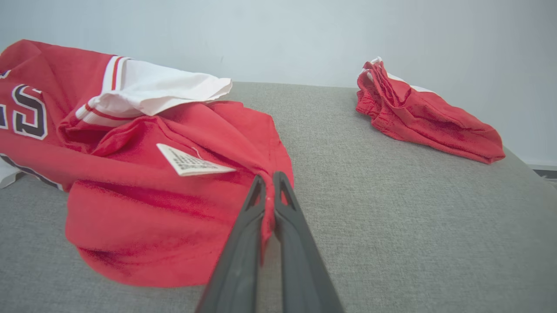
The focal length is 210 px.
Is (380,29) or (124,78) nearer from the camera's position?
(124,78)

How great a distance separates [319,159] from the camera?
22.4 centimetres

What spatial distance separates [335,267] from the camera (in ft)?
0.489

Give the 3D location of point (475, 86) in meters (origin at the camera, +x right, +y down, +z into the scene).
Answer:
(0.528, -0.181, 0.550)

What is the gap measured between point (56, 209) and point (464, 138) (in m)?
0.416

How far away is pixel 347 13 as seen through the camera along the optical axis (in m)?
0.465

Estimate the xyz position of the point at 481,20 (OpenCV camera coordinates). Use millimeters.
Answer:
(462, -304, 456)

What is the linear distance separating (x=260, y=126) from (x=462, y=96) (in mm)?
643

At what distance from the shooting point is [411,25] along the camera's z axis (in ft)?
1.550

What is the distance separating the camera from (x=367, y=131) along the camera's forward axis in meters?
0.271

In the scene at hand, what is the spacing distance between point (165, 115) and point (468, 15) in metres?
0.647

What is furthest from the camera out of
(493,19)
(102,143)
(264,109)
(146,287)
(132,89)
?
(493,19)

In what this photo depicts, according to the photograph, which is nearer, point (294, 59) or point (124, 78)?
point (124, 78)

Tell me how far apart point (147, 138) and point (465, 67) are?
27.85 inches

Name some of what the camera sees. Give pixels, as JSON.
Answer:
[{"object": "white care label", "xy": [191, 163]}]

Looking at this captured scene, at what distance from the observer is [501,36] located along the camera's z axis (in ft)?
1.551

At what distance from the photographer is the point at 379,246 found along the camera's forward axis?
161 mm

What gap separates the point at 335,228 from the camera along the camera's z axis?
16.9 centimetres
